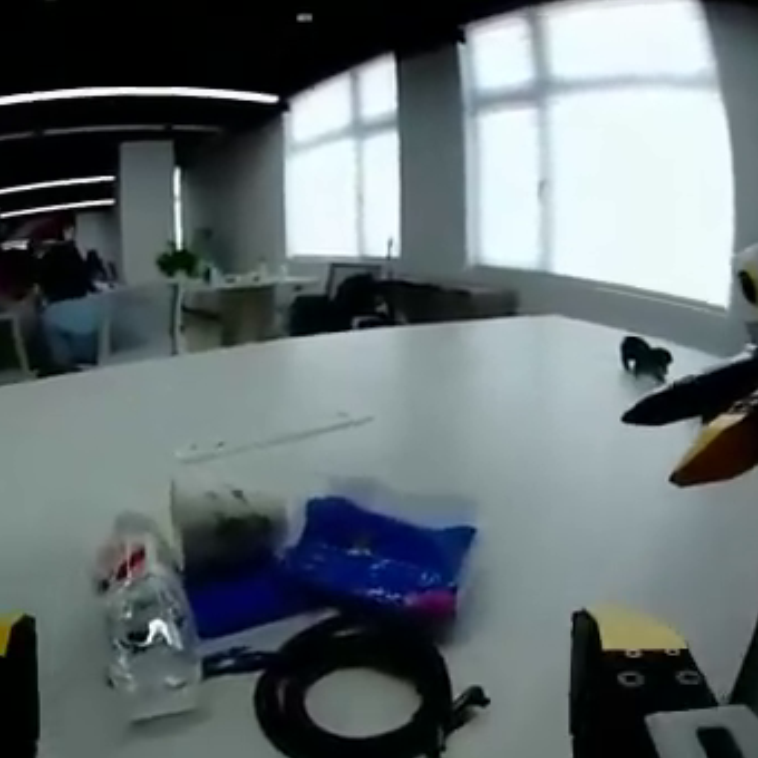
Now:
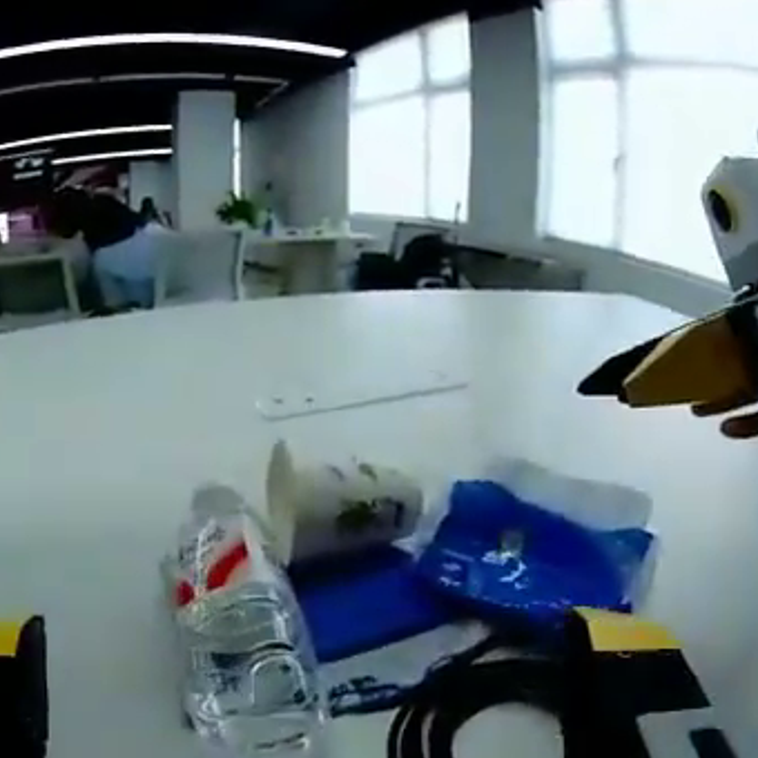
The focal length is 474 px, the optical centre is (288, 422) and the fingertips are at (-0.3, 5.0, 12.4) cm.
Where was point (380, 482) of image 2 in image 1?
[249, 502]
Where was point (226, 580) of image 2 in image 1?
[130, 580]
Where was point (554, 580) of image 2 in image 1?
[398, 571]
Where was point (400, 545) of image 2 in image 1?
[277, 552]
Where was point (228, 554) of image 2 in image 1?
[131, 559]
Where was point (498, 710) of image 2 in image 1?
[347, 671]
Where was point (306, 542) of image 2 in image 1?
[193, 551]
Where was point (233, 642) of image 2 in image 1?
[137, 624]
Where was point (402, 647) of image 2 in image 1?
[274, 626]
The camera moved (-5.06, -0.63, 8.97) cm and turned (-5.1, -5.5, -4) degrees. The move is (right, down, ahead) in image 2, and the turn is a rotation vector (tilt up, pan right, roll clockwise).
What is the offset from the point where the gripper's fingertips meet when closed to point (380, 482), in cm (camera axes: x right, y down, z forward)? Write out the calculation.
Same point in image 1: (249, 502)
Lens distortion: small
Corrected for the turn = (249, 502) rotated by (5.1, 5.5, 4) degrees = (291, 458)
Parallax in x = 291 - 380 = -89 px
Pixels from centre = 291 - 288 = 3 px
Depth = (focal length * move right - pixels from centre * move ahead) / parallax = (474 * (-5.06) - 3 * 8.97) / (-89) = (-2398.44 - 26.91) / (-89) = -2425.35 / (-89) = 27.3 cm
Right of the camera = (x - centre x) * depth / focal length = (380 - 288) * 27.3 / 474 = 5.3 cm
Down from the camera = (y - centre y) * depth / focal length = (482 - 422) * 27.3 / 474 = 3.5 cm
Offset = (right, down, depth) - fingertips = (5.3, 3.5, 27.3) - (-0.3, 5.0, 12.4) = (5.6, -1.5, 14.9) cm
Would closing now pinch that exact spot? no
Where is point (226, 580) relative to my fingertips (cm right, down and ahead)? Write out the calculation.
Same point in image 1: (130, 580)
Lens distortion: too large to triangulate
Estimated depth ≈ 19.8 cm
Right of the camera ≈ -2.7 cm
Down from the camera ≈ 6.9 cm
Offset = (right, down, depth) - fingertips = (-2.7, 6.9, 19.8) - (-0.3, 5.0, 12.4) = (-2.4, 1.9, 7.4) cm
Would closing now pinch that exact spot? no
